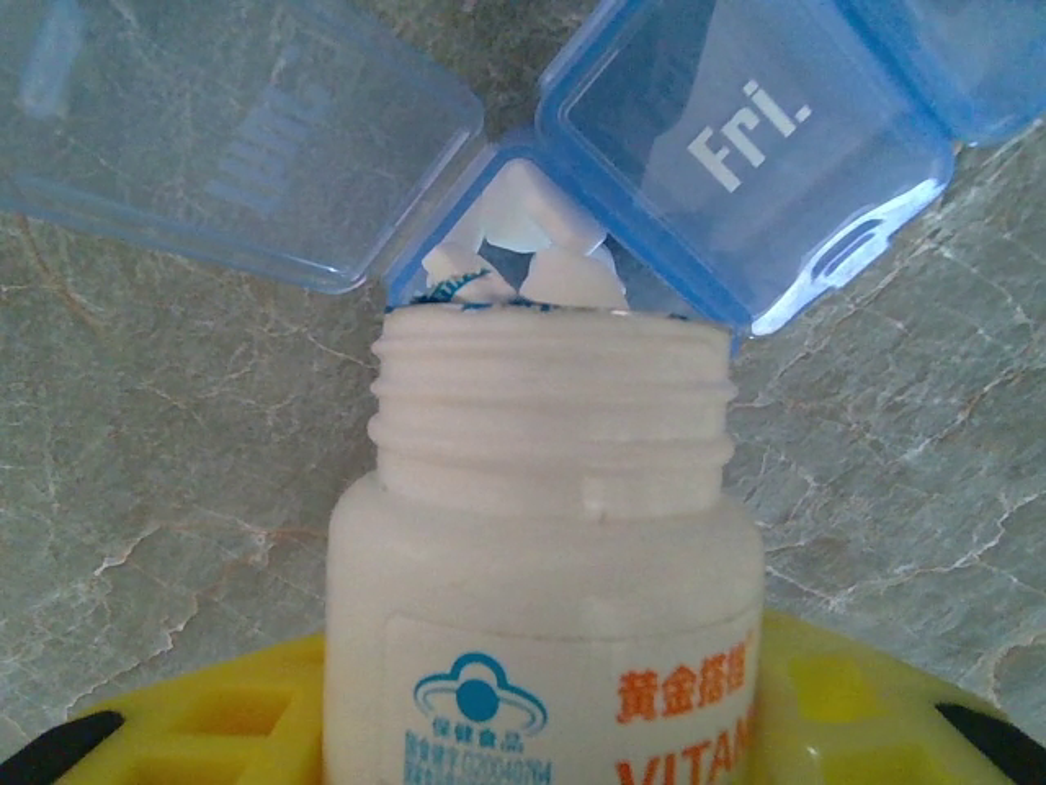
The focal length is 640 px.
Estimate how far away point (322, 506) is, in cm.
12.5
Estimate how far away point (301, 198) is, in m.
0.094
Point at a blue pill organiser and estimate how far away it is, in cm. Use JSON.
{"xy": [736, 148], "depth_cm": 6.6}
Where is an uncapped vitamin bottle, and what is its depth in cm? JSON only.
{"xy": [548, 540], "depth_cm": 5.4}
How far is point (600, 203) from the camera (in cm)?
7.1
